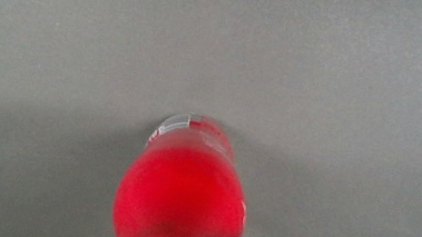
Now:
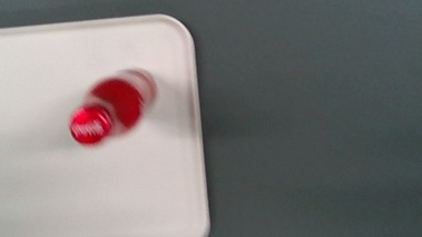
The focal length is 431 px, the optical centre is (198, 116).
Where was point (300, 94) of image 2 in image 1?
out of view
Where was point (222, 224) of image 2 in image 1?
out of view
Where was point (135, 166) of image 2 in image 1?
out of view
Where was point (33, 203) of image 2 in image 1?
out of view
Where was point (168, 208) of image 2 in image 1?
out of view
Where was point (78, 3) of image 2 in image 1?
out of view
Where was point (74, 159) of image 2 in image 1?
out of view
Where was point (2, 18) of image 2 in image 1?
out of view
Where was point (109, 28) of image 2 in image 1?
out of view
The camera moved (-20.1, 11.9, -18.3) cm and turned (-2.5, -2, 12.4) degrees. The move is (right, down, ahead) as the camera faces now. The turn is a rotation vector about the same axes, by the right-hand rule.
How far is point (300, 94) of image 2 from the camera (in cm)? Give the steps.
Same point in image 1: out of view, so can't triangulate
Estimated depth: about 47.4 cm
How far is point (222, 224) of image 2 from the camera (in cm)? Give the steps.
Same point in image 1: out of view, so can't triangulate
Estimated depth: about 50.0 cm
